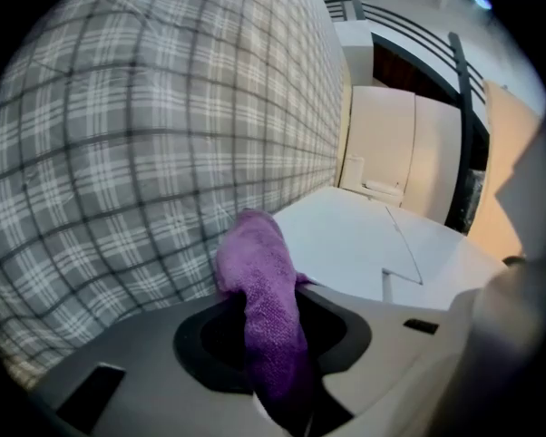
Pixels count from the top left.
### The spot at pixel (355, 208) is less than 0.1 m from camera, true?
no

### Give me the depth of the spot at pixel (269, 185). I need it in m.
0.31 m

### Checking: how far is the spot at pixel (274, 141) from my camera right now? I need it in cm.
28 cm

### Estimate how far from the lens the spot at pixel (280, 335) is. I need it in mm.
63 mm

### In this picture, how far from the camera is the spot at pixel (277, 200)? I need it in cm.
36 cm

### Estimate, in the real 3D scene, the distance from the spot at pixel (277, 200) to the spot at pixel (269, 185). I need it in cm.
6 cm

